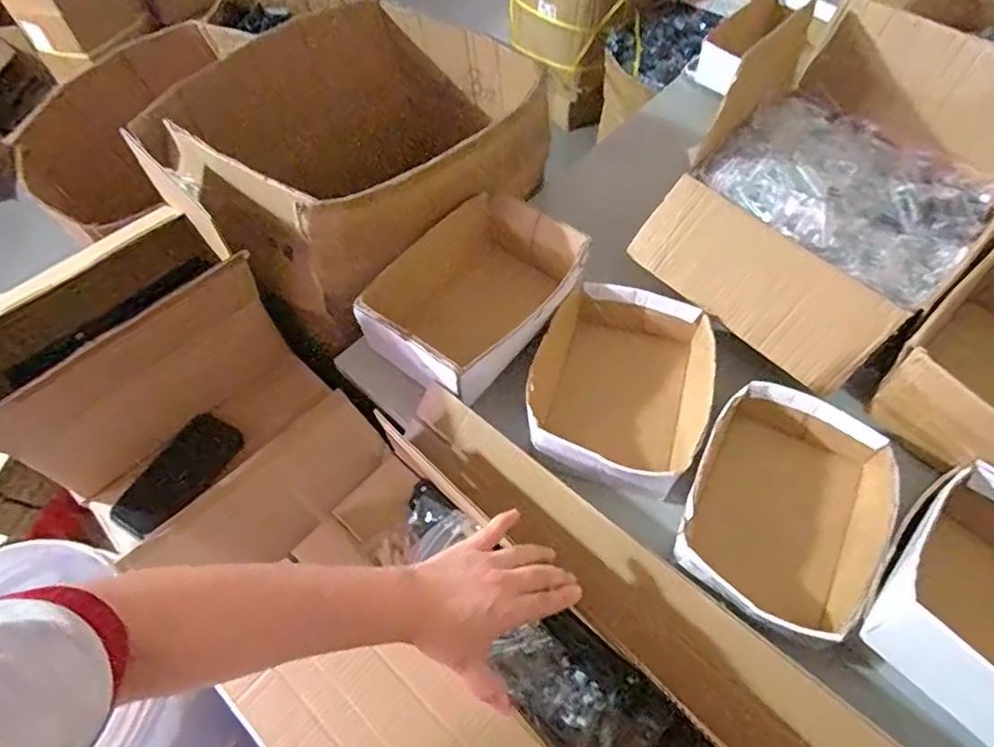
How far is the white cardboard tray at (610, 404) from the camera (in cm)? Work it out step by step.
Endpoints: (649, 292), (593, 480)
Actual size ≈ 23.4 cm
Size in pixels = √((649 − 593)² + (480 − 292)²) = 196 px
Focal length ≈ 600 px
Distance = focal length × actual size ÷ size in pixels = 600 × 23.4 ÷ 196 = 71.6 cm
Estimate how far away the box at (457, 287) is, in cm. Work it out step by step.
Endpoints: (542, 213), (398, 369)
Actual size ≈ 27.0 cm
Size in pixels = √((542 − 398)² + (369 − 213)²) = 212 px
Distance = focal length × actual size ÷ size in pixels = 600 × 27.0 ÷ 212 = 76.4 cm
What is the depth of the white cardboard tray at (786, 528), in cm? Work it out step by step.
Endpoints: (835, 407), (753, 619)
Actual size ≈ 23.4 cm
Size in pixels = √((835 − 753)² + (619 − 407)²) = 227 px
Distance = focal length × actual size ÷ size in pixels = 600 × 23.4 ÷ 227 = 61.9 cm
